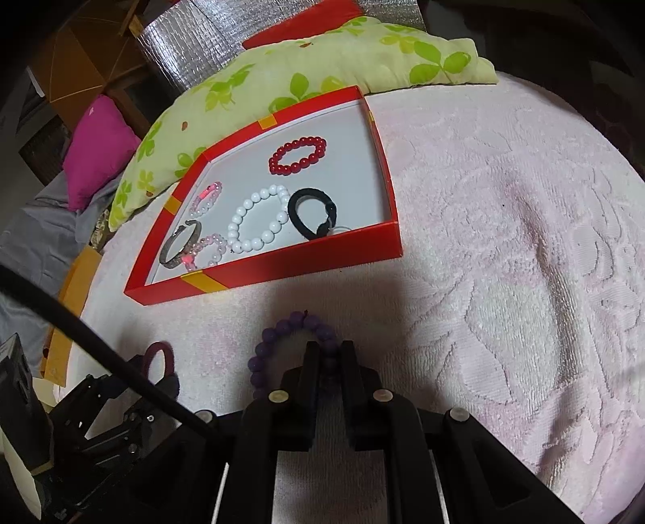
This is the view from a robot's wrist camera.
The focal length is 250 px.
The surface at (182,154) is 4.3 centimetres above the bed.
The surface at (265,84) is 7.7 centimetres above the bed.
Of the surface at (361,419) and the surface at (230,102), the surface at (361,419) is lower.
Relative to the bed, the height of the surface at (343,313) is 0.0 centimetres.
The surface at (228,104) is 7.5 centimetres above the bed.
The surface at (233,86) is 9.8 centimetres above the bed.
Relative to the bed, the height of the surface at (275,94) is 5.5 centimetres.
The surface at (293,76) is 7.1 centimetres above the bed.
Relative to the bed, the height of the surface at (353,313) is 0.0 centimetres.
